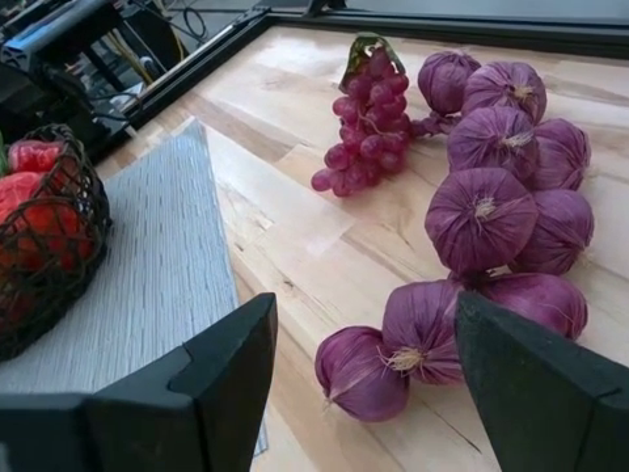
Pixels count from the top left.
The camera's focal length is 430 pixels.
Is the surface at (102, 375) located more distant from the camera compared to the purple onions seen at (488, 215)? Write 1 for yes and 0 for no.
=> 1
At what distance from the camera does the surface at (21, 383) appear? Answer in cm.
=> 38.2 centimeters
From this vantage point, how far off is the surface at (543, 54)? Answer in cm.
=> 36.1 centimeters
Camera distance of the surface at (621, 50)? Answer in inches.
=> 12.3 inches
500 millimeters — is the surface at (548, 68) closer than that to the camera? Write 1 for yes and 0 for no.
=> 1
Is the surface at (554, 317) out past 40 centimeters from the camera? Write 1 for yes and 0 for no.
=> 0
